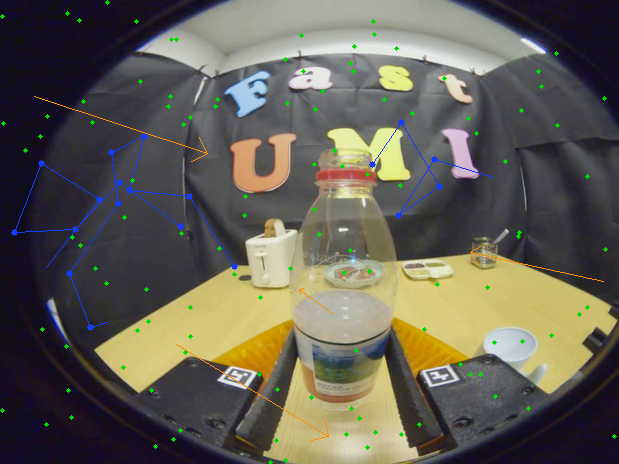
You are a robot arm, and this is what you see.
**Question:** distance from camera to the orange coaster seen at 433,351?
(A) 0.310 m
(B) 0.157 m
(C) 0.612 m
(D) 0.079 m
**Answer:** (D)

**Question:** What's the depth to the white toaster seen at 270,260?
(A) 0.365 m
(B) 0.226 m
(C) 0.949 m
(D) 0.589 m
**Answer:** (D)

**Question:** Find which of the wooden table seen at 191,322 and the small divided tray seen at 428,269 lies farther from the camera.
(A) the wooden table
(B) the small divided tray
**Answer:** (B)

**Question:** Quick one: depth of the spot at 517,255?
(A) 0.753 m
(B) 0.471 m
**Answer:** (A)

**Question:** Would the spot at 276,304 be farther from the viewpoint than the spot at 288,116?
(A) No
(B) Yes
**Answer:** (A)

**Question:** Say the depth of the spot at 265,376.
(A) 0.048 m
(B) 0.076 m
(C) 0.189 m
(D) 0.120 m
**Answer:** (B)

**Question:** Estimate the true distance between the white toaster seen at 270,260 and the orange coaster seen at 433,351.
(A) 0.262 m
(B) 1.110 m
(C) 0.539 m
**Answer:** (C)

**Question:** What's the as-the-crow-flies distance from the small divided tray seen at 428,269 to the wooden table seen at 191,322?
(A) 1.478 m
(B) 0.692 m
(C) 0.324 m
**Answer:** (B)

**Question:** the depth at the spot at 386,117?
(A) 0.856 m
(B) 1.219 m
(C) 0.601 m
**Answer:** (A)

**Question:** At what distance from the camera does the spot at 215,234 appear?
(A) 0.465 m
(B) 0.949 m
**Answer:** (B)

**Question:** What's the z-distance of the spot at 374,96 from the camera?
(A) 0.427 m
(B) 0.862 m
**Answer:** (B)

